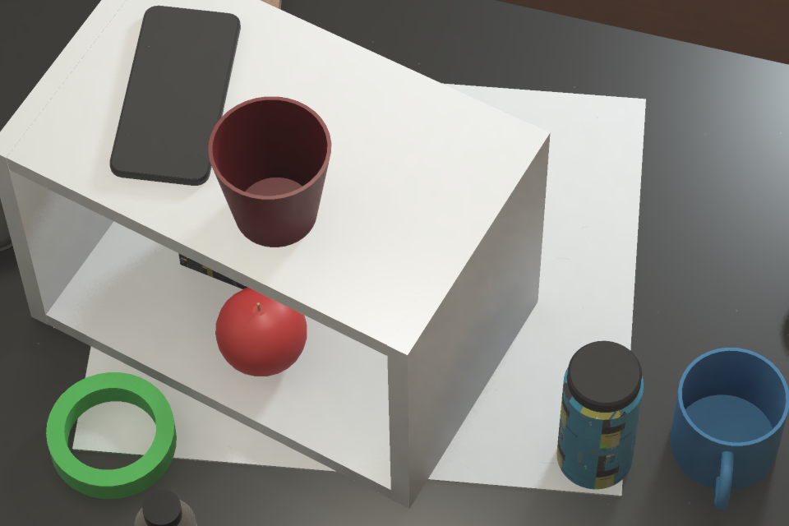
Operator: What's the depth to the jar located at (599, 414)? Use a full sentence.
Robot: Measured from the camera, the jar located at (599, 414) is 6.7 ft away.
Operator: the cup located at (271, 164) further than 4 ft from cam
Answer yes or no.
Robot: yes
Operator: What's the depth to pixel (154, 102)? Use a full sentence.
Robot: The depth of pixel (154, 102) is 6.7 ft.
Operator: Estimate the camera's range to pixel (745, 24). Use a full sentence.
Robot: Pixel (745, 24) lies at roughly 9.0 ft from the camera.
Operator: Please tell me the depth of pixel (67, 277) as seen from the camera. Use a full sentence.
Robot: Seen from the camera, pixel (67, 277) lies at a depth of 7.3 ft.
Operator: Tell me how far into the scene the mug located at (729, 420) sits, measured from the camera. Use a full sentence.
Robot: The camera is separated from the mug located at (729, 420) by 7.2 ft.
Operator: How far is pixel (251, 493) from me, looking through this camera? Use a full sentence.
Robot: From the viewpoint of this photo, pixel (251, 493) is 7.1 ft away.
